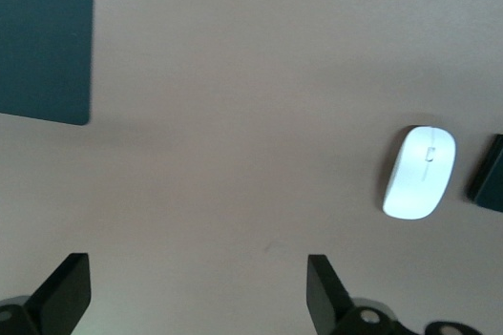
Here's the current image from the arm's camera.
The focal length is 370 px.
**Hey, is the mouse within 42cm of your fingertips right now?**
Yes.

